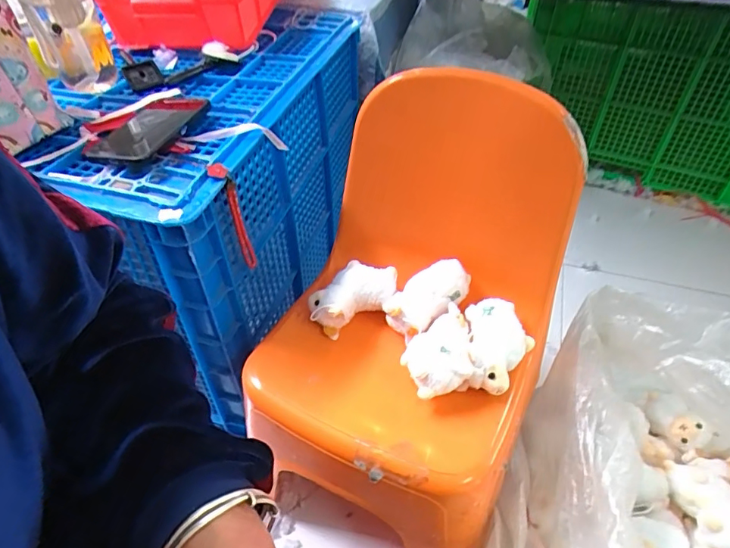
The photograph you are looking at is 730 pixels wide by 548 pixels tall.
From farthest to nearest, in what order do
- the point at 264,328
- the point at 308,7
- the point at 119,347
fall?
1. the point at 308,7
2. the point at 264,328
3. the point at 119,347

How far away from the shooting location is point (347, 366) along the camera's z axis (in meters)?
0.620

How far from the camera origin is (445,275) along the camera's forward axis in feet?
2.076

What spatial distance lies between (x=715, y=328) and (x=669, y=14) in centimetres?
81.2

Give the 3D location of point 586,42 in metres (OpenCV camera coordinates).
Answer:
(0.598, -0.625, 1.306)

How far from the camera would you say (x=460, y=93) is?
0.582 meters

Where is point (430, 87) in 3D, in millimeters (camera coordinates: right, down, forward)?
(81, -230, 596)

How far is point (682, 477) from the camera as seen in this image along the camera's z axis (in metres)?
0.665

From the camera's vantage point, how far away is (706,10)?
1.058 metres

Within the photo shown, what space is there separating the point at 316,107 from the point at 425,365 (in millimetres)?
465

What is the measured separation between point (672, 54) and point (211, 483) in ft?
4.659

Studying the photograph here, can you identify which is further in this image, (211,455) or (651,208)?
(651,208)

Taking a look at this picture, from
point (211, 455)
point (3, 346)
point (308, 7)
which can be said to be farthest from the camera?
point (308, 7)

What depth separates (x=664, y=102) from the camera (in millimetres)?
1283

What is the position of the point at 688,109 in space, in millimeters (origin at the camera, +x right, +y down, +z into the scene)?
(839, -427, 1253)

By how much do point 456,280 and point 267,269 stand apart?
0.291 meters

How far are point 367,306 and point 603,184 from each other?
3.513ft

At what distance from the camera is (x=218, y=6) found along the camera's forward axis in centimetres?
71.5

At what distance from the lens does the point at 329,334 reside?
0.645 metres

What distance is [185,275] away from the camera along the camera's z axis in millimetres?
566

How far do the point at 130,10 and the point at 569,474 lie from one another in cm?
90.4

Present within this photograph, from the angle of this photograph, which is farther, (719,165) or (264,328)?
(719,165)

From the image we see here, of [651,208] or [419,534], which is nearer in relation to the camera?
[419,534]
